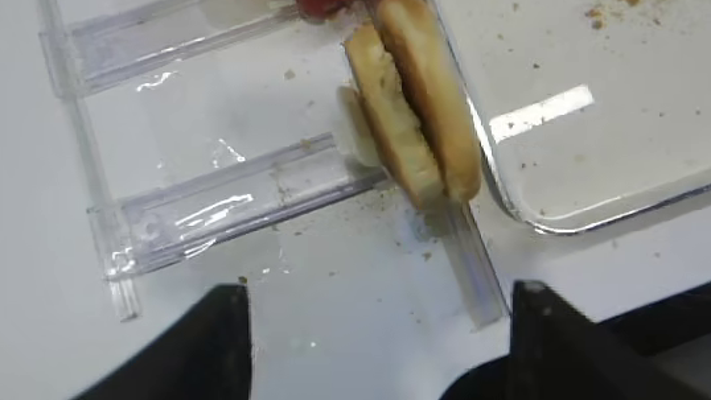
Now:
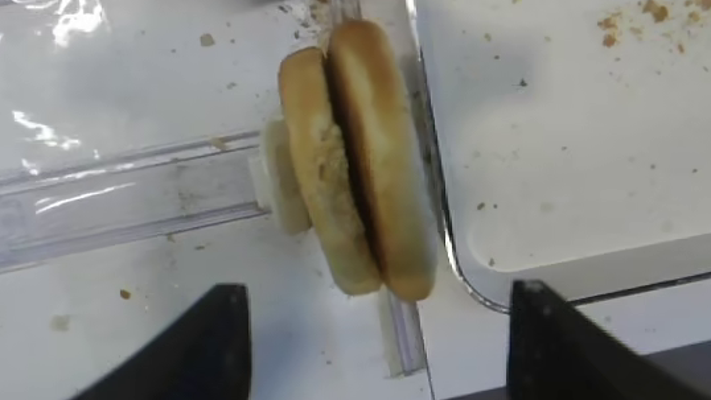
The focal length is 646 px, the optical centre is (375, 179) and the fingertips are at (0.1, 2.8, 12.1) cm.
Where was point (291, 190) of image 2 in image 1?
[364, 132]
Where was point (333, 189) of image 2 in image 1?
[392, 94]
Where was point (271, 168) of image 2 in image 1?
[347, 117]
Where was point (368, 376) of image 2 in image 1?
[453, 331]
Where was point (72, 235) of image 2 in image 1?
[198, 235]
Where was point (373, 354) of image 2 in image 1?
[454, 309]
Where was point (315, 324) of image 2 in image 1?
[401, 288]
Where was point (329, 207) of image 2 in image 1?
[391, 106]
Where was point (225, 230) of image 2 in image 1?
[317, 216]
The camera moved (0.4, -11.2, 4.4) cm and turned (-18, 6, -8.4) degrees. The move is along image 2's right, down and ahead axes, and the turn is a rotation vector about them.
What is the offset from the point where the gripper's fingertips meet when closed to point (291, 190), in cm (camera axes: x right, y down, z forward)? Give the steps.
Match in image 1: (364, 132)
Lens distortion: small
Without the rotation = (364, 132) rotated by (18, -6, 8.4) degrees = (316, -91)
Disparity in y = -91 - 190 = -281 px
Pixels from centre = -91 - 179 = -270 px
Depth = (focal length * move down - pixels from centre * move ahead) / disparity = (646 * (-11.2) - (-270) * 4.4) / (-281) = (-7235.2 - (-1188)) / (-281) = -6047.2 / (-281) = 21.5 cm
Right of the camera = (x - centre x) * depth / focal length = (291 - 375) * 21.5 / 646 = -2.8 cm
Down from the camera = (y - centre y) * depth / focal length = (190 - 179) * 21.5 / 646 = 0.4 cm
Offset = (right, down, depth) - fingertips = (-2.8, 0.4, 21.5) - (0.1, 2.8, 12.1) = (-2.9, -2.4, 9.4) cm
Between the fingers? no
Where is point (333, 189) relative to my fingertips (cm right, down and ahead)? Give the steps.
Match in image 1: (392, 94)
Lens distortion: small
Without the rotation = (392, 94) rotated by (18, -6, 8.4) degrees = (352, -130)
Disparity in y = -130 - 189 = -319 px
Pixels from centre = -130 - 179 = -309 px
Depth = (focal length * move down - pixels from centre * move ahead) / disparity = (646 * (-11.2) - (-309) * 4.4) / (-319) = (-7235.2 - (-1359.6)) / (-319) = -5875.6 / (-319) = 18.4 cm
Right of the camera = (x - centre x) * depth / focal length = (333 - 375) * 18.4 / 646 = -1.2 cm
Down from the camera = (y - centre y) * depth / focal length = (189 - 179) * 18.4 / 646 = 0.3 cm
Offset = (right, down, depth) - fingertips = (-1.2, 0.3, 18.4) - (0.1, 2.8, 12.1) = (-1.3, -2.5, 6.3) cm
Between the fingers? no
